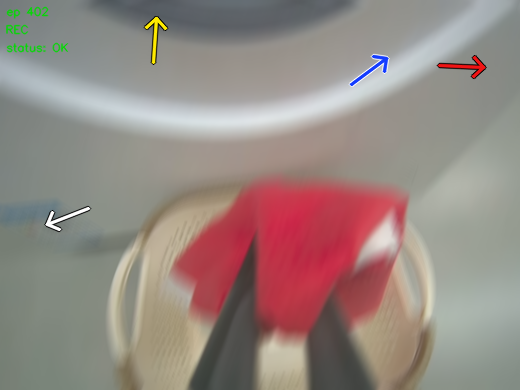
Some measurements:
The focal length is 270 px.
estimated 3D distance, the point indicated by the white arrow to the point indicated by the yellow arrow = 285 mm.
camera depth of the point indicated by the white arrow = 323 mm.
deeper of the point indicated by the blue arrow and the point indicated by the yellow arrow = The point indicated by the blue arrow.
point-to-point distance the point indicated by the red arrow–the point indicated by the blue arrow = 85 mm.
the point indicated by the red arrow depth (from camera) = 204 mm.
